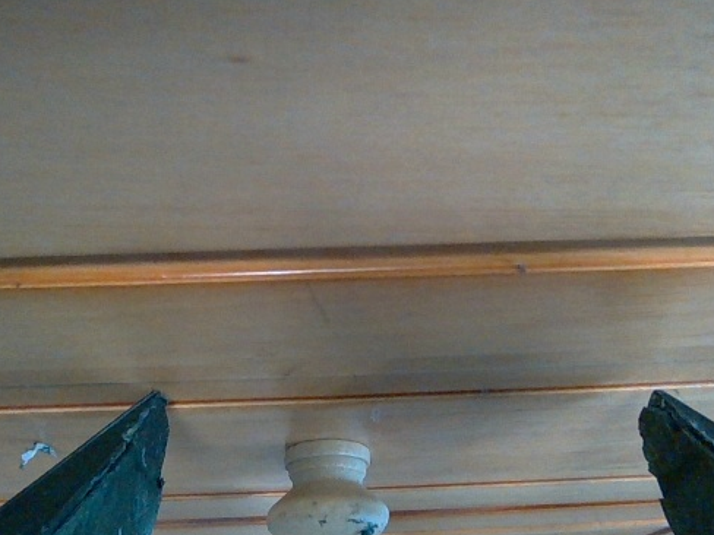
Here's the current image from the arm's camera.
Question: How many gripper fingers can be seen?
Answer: Two

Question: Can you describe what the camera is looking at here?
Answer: The view is a close-up of a piece of pale wooden furniture with horizontal edges and orange-brown trim. A rounded, light-coloured fitting with a few dark marks sticks out near the bottom. Dark, worn gripper fingers come in from the lower left and right.

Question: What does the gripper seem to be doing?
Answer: It seems to be moving in to grasp the knob, perhaps to pull open a drawer.

Question: Tell me the distance from the camera to the scuffed knob at 327,506. In cm, please. Answer in a sentence.
Answer: The camera is 10.9 cm from the scuffed knob at 327,506.

